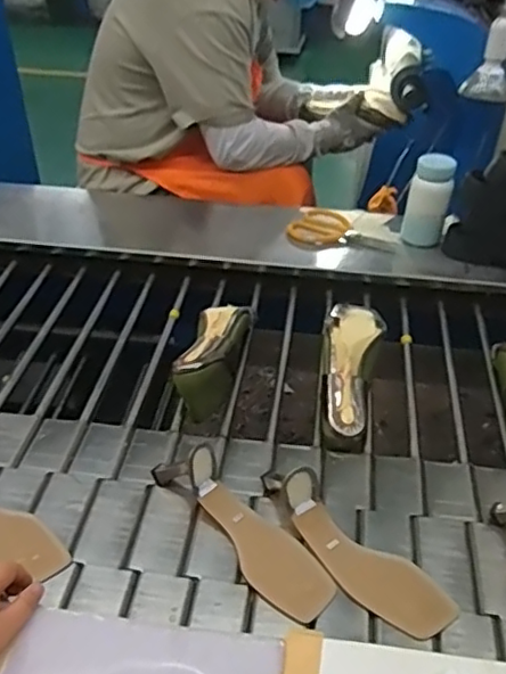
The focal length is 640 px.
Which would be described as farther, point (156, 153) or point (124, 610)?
point (156, 153)

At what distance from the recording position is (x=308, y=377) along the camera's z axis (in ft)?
3.954

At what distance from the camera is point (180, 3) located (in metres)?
1.260

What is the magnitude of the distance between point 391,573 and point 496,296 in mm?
610

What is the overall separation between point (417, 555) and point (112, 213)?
0.987 metres

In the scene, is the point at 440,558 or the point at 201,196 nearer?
the point at 440,558

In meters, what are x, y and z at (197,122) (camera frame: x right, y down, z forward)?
(-0.107, -0.402, 1.317)

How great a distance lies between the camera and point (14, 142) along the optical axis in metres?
1.962

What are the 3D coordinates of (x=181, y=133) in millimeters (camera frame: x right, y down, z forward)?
(-143, -397, 1368)

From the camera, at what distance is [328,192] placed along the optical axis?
1691mm

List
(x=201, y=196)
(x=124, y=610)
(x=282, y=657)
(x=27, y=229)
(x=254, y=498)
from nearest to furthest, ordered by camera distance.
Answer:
(x=282, y=657) < (x=124, y=610) < (x=254, y=498) < (x=27, y=229) < (x=201, y=196)

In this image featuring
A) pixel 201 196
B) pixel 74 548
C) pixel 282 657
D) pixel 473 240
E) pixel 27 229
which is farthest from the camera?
pixel 201 196

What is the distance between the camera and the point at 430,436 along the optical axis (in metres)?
1.115

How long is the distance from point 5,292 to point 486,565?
2.788 ft

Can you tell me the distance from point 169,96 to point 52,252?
15.48 inches

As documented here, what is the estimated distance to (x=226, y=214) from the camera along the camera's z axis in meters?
1.344

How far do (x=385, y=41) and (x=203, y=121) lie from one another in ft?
2.070

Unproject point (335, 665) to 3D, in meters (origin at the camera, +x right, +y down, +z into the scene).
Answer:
(0.073, 0.286, 0.525)

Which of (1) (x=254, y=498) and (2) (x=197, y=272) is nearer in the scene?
(1) (x=254, y=498)

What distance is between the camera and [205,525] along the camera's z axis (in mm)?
713

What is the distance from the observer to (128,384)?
980 mm

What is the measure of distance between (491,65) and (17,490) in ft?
3.382

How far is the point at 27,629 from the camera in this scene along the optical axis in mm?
562
